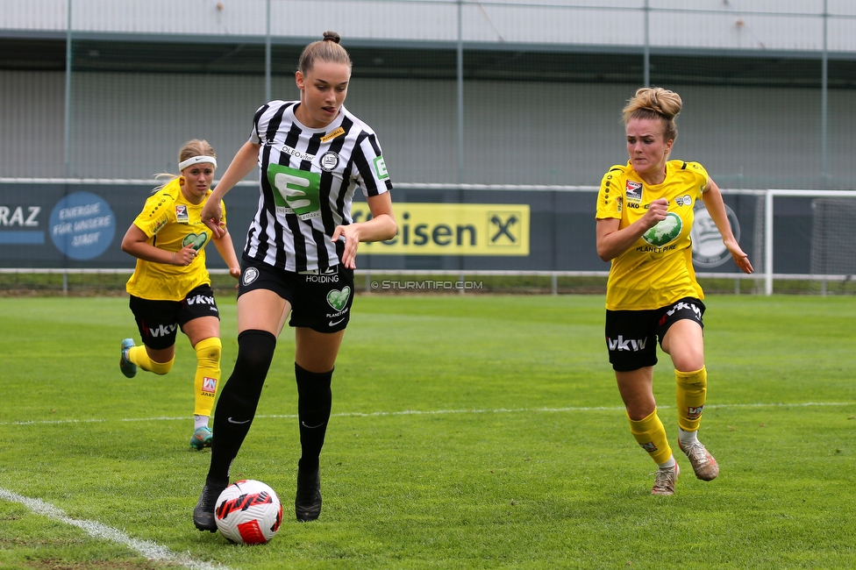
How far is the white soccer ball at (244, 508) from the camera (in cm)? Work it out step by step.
Opposite edges: (215, 512), (283, 512)
Physical size ≈ 27.4 cm
Size in pixels = 283 − 215 = 68 px
Focal length ≈ 2150 px
Depth = focal length × physical size / size in pixels = 2150 × 27.4 / 68 = 866.3 cm
